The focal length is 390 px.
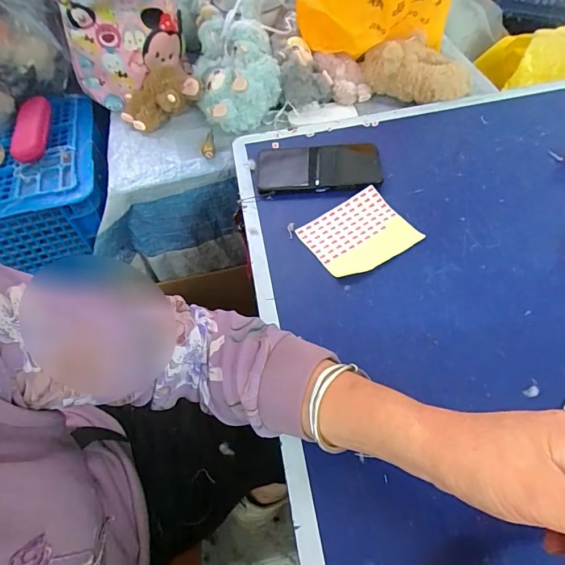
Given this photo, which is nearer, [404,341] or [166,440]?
[404,341]

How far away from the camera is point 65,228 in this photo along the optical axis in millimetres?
615

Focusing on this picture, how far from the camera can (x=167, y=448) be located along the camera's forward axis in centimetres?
47.4

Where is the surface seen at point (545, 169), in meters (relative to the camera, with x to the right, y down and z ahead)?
(0.352, -0.152, 0.519)

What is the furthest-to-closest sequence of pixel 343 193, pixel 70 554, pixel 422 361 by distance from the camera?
pixel 343 193 > pixel 422 361 > pixel 70 554

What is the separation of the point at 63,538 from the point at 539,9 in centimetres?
159.5

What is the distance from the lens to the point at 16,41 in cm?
62.9

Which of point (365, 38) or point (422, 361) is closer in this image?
point (422, 361)

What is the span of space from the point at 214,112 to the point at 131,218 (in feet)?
0.697

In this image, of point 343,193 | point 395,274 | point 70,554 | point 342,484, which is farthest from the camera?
point 343,193

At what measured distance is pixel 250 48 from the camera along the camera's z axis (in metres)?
0.593

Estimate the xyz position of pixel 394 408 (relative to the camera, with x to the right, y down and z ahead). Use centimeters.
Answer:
(7.5, 8.5, 26.1)

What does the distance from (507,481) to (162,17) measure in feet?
2.274

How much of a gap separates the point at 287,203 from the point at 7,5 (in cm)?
53.6

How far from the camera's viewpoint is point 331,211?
0.489m

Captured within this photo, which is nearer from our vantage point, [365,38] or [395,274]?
[395,274]

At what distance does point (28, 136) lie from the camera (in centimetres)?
59.0

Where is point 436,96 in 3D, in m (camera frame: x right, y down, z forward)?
(0.234, -0.282, 0.588)

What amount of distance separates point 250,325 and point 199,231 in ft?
1.184

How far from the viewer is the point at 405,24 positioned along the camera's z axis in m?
0.622

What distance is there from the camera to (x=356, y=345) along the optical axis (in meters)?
0.398

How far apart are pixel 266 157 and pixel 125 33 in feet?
0.959

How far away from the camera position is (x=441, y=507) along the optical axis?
317mm
